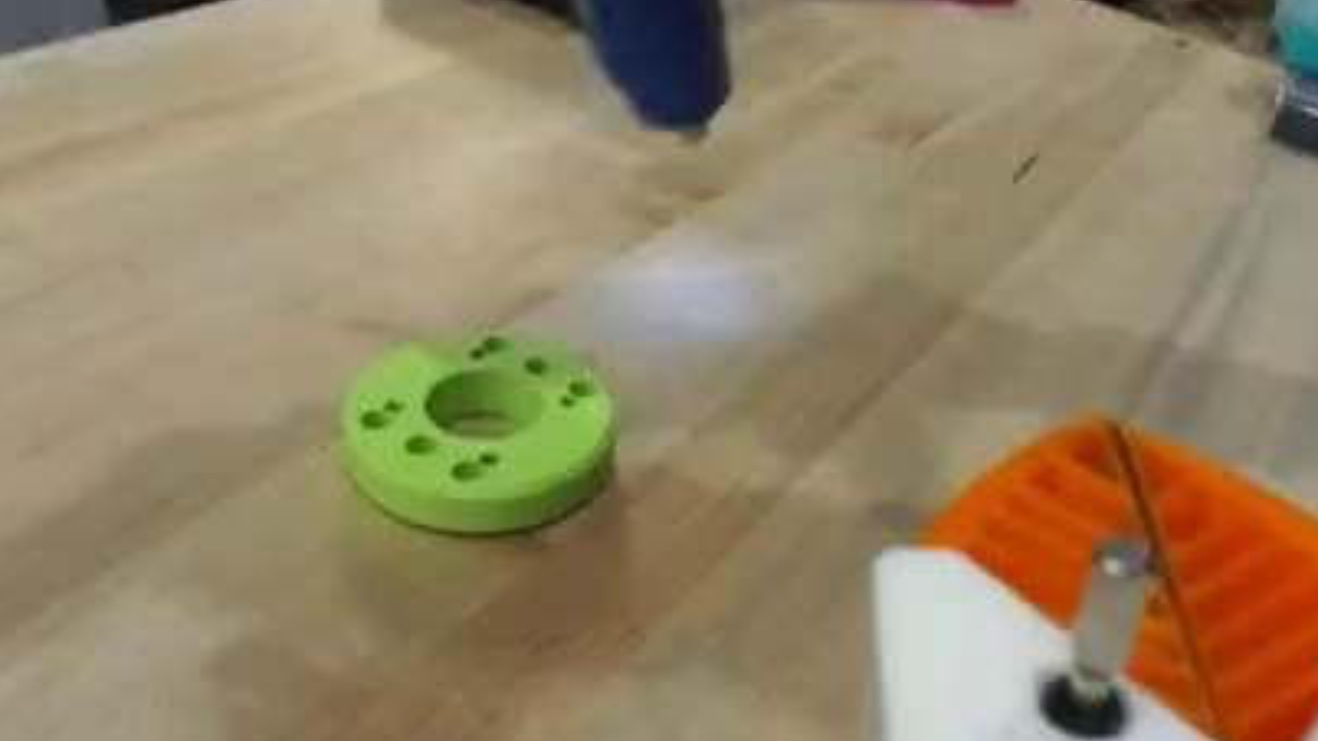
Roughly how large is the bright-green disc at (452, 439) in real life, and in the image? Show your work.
Physical span ≈ 8.5 cm
Edges: (344, 452), (611, 420)
Span in pixels = √((611 - 344)² + (452 - 420)²) = 269 px
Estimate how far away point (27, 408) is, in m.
0.390
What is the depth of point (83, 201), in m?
0.488
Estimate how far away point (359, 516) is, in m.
0.379
